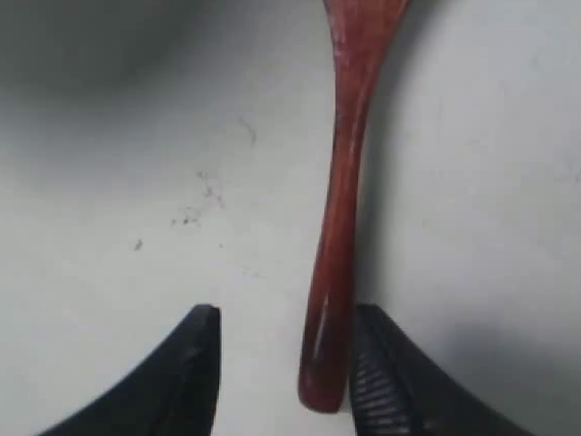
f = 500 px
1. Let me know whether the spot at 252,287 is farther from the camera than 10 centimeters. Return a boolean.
true
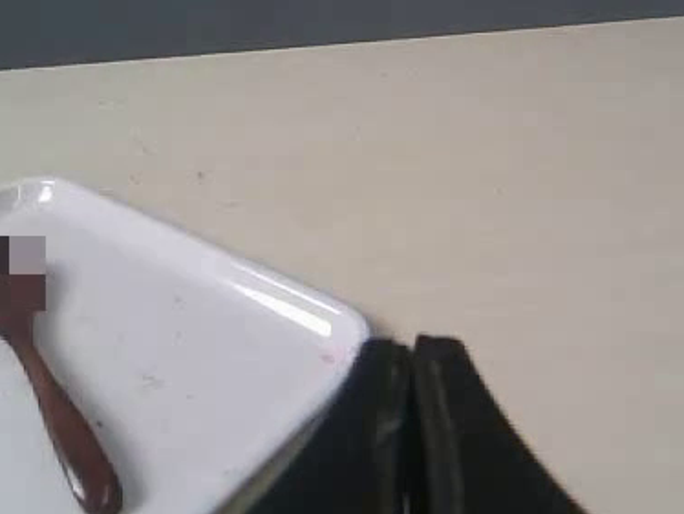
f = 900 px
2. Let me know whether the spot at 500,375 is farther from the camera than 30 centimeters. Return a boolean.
true
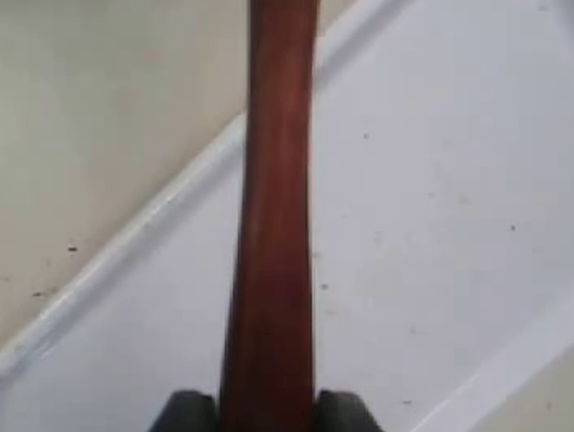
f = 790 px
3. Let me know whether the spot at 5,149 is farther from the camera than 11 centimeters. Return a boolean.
true
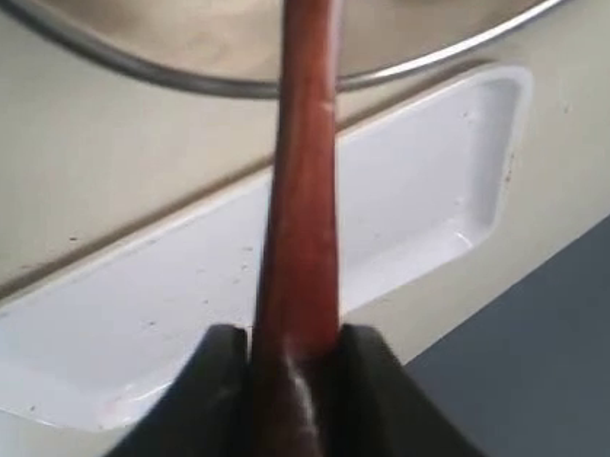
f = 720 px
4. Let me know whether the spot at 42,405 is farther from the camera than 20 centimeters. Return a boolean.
true
